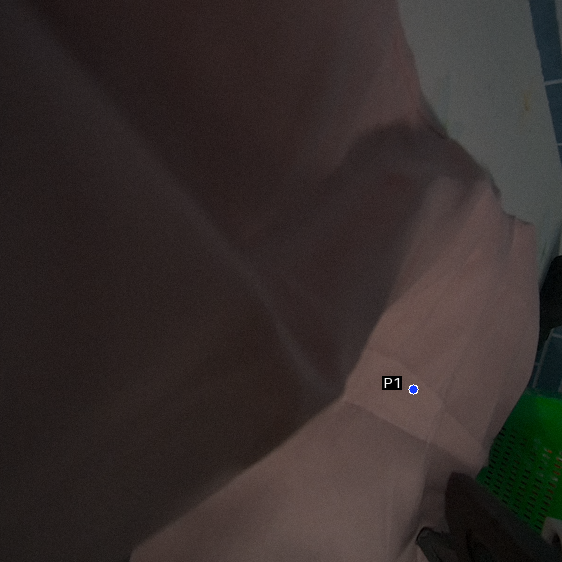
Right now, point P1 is 9.9 centimetres from the gripper tips.
